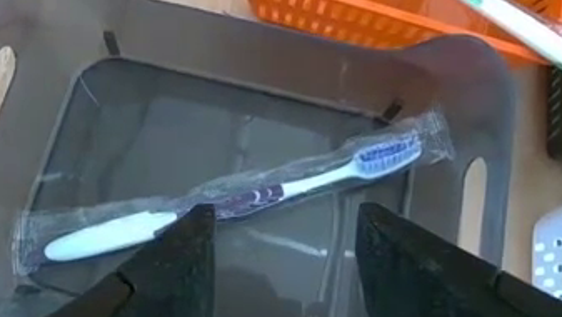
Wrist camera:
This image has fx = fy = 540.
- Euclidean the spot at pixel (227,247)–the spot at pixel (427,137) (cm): 10
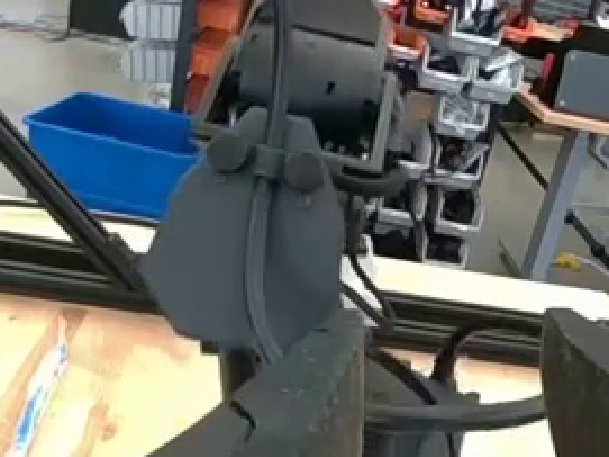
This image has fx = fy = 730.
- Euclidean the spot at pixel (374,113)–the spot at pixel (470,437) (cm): 36
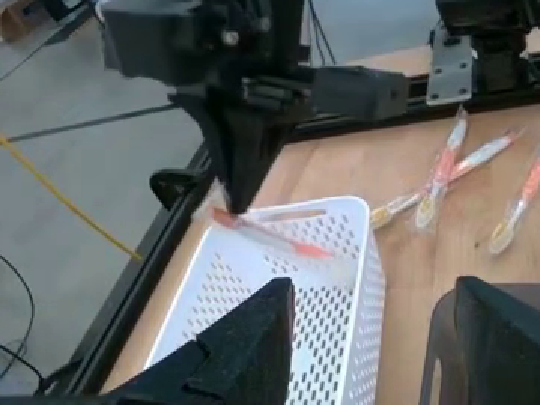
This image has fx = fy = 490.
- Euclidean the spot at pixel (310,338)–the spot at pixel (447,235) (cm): 15
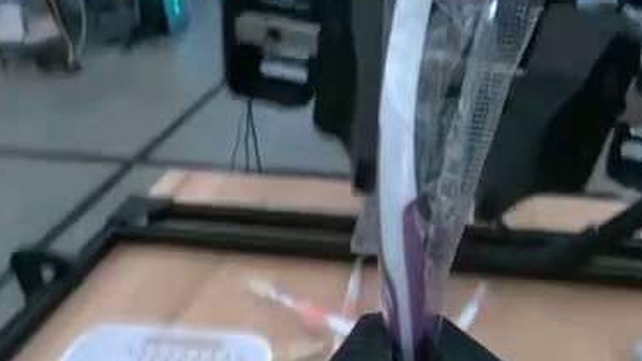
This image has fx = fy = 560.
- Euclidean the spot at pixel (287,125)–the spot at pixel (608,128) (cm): 287
